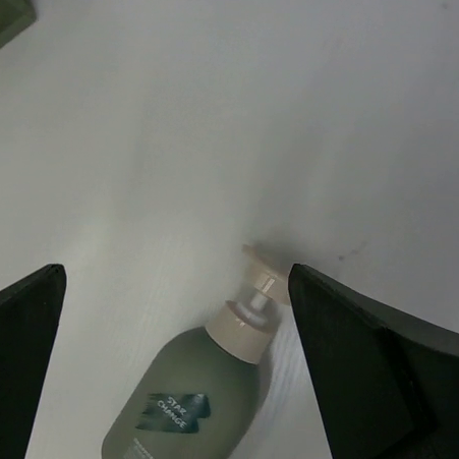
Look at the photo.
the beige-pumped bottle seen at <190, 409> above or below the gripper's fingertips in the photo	below
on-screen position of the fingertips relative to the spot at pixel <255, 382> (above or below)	above
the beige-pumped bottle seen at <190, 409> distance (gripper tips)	16.9 cm
